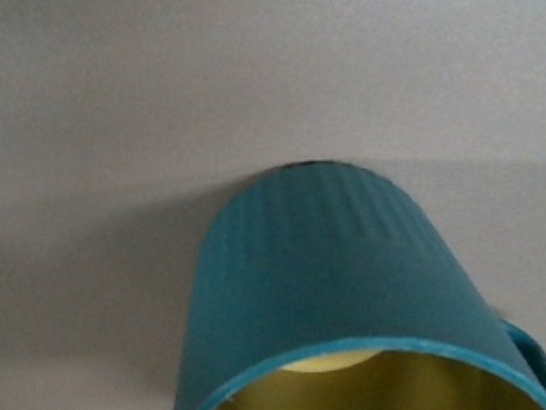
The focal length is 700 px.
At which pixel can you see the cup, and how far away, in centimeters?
(341,292), 13.8 centimeters

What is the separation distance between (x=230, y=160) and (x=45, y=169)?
55 mm

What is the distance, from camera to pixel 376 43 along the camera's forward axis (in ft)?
0.633

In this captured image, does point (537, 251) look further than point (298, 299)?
Yes

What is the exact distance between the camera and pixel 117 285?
0.221 m

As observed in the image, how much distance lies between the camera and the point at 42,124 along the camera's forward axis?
0.646 ft

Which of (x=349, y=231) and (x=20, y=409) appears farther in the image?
(x=20, y=409)

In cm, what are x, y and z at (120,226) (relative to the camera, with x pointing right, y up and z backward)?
(-4.8, -0.7, -21.2)

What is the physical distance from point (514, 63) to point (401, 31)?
33 millimetres

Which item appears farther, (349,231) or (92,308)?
(92,308)

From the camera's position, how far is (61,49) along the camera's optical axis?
189 mm

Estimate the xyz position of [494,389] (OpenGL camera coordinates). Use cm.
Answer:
(5.3, -4.4, -16.9)

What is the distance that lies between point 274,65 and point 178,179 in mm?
44

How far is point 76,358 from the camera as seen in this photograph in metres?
0.232

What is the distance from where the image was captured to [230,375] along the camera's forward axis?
0.126 metres

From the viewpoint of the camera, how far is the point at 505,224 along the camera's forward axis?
0.218m

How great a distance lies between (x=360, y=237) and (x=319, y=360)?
0.082m

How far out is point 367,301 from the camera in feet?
0.442
